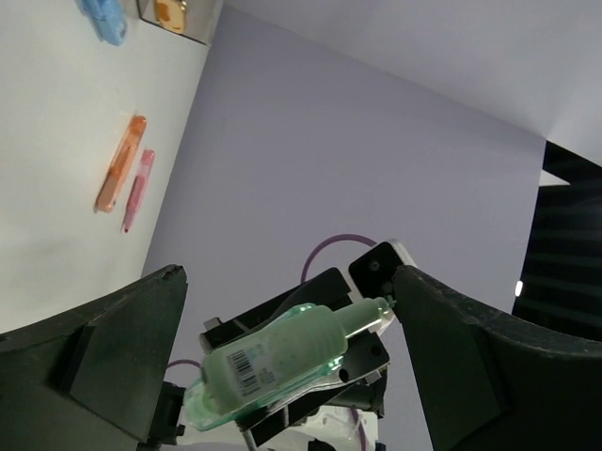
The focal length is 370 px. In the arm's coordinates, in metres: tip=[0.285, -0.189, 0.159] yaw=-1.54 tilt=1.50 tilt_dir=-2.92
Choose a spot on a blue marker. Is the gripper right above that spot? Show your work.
Blue marker: at (107, 14)
Going straight down, the gripper lands: left of the picture
Error right in the picture ≈ 0.021 m
Error up in the picture ≈ -0.178 m
Picture right, in the arm's axes = (cos(yaw), sin(yaw)) = (cos(-1.54), sin(-1.54)) = (0.031, -1.000)
Picture up, in the arm's axes = (-sin(yaw), cos(yaw)) = (1.000, 0.031)
Move = error right * picture right + error up * picture up = 0.021 * (0.031, -1.000) + (-0.178) * (1.000, 0.031) = (-0.177, -0.027) m
Target = tip + move = (0.285, -0.189) + (-0.177, -0.027) = (0.108, -0.216) m
Length of the move = sqrt((-0.177)^2 + (-0.027)^2) = 0.179 m
Lined up (within 0.02 m)? 0.179 >= 0.02, so no
